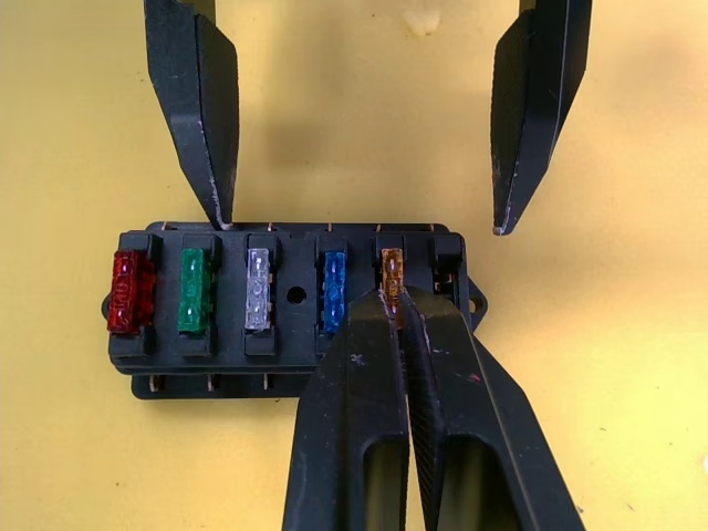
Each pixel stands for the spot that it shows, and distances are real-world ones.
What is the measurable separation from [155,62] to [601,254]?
0.459 ft

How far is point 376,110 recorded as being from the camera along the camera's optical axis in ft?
0.50

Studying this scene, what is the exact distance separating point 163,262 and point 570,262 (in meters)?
0.12

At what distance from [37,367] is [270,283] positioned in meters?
0.07

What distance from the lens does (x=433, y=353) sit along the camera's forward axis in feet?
0.23

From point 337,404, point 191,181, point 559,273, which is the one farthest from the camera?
point 559,273

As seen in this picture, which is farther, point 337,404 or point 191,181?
point 191,181

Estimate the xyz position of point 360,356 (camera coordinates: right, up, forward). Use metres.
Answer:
(0.001, -0.014, 0.069)

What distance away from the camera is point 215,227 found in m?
0.12

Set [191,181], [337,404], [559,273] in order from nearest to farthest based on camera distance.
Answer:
1. [337,404]
2. [191,181]
3. [559,273]

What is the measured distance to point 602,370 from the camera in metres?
0.14

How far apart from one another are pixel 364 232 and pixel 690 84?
140mm

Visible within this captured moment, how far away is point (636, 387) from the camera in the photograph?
13.6cm

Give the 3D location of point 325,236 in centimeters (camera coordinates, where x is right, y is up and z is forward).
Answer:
(-0.7, 0.8, 11.6)

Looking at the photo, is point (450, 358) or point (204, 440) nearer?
point (450, 358)

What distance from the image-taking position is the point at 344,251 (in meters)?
0.11

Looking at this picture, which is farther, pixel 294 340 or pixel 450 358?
pixel 294 340

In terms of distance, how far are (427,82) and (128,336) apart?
125 mm

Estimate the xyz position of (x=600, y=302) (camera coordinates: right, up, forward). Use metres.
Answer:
(0.079, -0.011, 0.141)

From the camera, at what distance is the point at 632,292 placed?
143 millimetres

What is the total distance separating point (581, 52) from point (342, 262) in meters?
0.07

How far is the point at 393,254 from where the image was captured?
0.366 ft

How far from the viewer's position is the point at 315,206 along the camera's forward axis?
0.14 m
